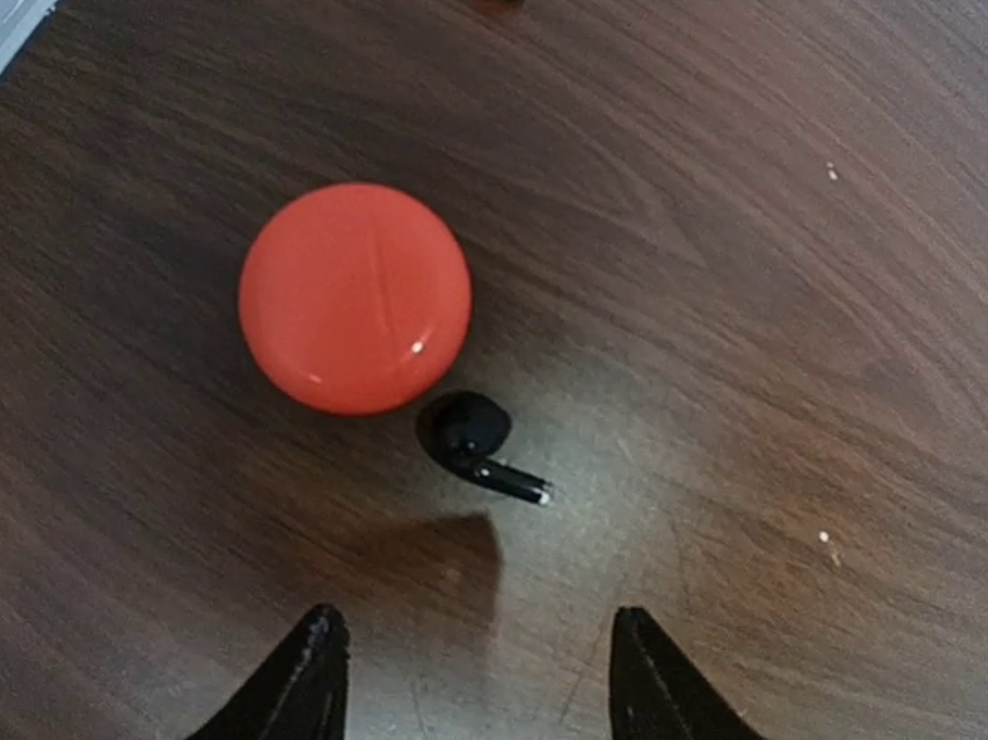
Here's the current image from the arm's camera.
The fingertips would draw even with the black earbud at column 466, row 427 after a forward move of 5.0 cm.
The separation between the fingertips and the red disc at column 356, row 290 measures 7.1 cm.
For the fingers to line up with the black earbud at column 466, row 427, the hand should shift 0.3 cm left.
